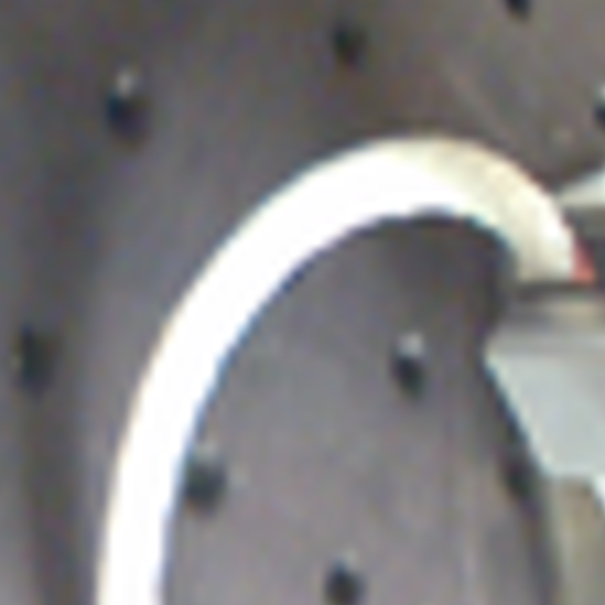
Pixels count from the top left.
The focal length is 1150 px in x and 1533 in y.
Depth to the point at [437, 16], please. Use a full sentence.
In camera coordinates, the point at [437, 16] has a depth of 6.5 in.

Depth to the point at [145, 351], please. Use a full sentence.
In camera coordinates, the point at [145, 351] has a depth of 5.3 in.

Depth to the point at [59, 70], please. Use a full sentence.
In camera coordinates, the point at [59, 70] has a depth of 5.1 in.

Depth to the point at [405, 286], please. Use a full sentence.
In camera coordinates, the point at [405, 286] has a depth of 6.3 in.

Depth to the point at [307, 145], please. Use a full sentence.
In camera coordinates, the point at [307, 145] has a depth of 5.9 in.

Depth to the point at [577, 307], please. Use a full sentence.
In camera coordinates, the point at [577, 307] has a depth of 5.3 in.

